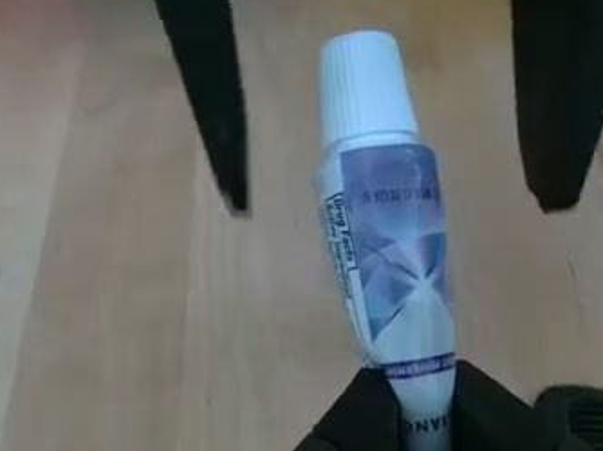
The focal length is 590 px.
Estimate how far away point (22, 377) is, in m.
0.162
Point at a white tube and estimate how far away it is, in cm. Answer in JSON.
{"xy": [376, 181], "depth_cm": 9.3}
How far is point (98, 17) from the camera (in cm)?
24.8
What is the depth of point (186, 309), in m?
0.173
